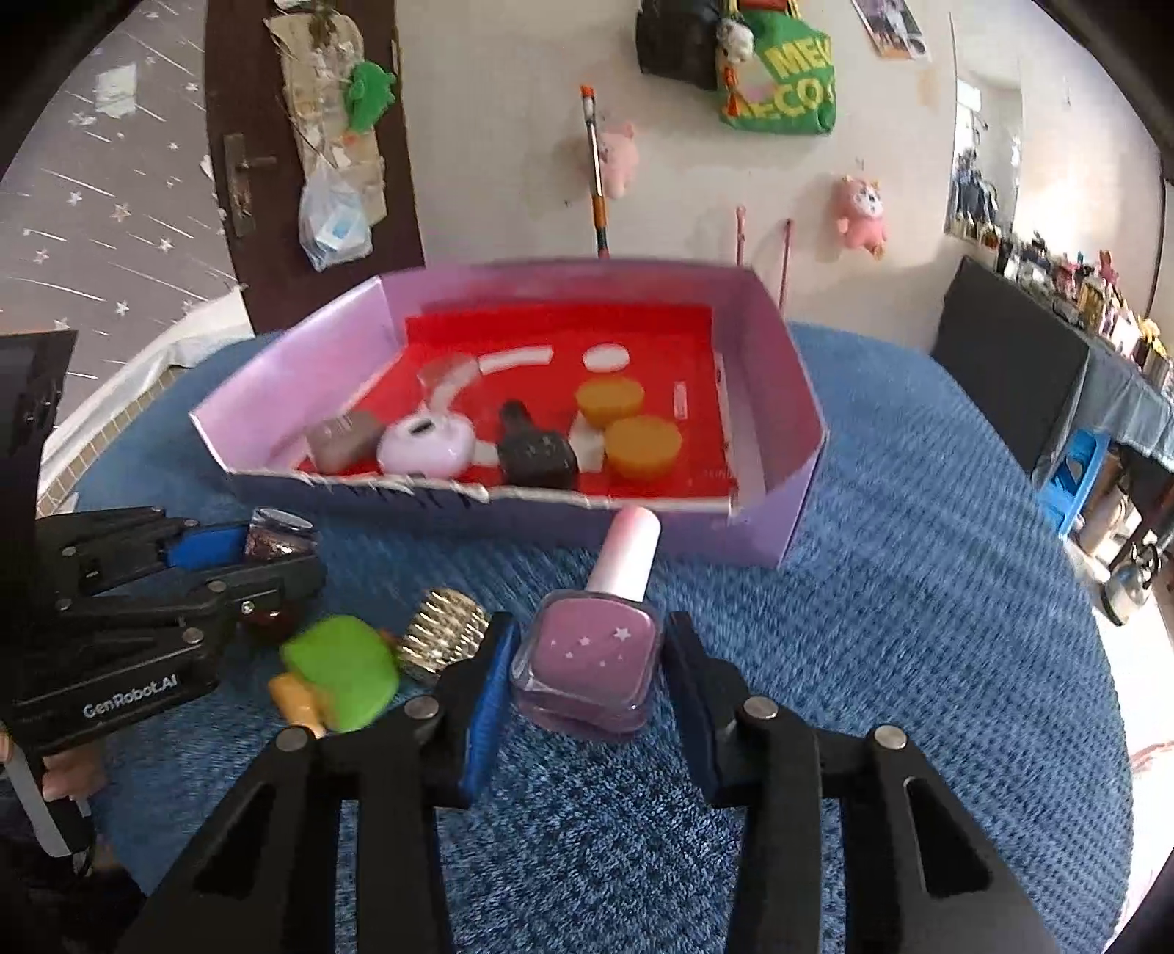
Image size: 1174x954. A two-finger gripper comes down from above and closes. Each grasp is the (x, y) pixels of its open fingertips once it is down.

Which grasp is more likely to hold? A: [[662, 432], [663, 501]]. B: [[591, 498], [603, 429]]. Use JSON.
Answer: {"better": "A", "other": "slips"}

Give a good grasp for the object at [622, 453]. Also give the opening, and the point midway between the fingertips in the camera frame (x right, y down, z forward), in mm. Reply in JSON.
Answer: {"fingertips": [[590, 454], [691, 457]], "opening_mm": 51, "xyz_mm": [27, -27, 226]}

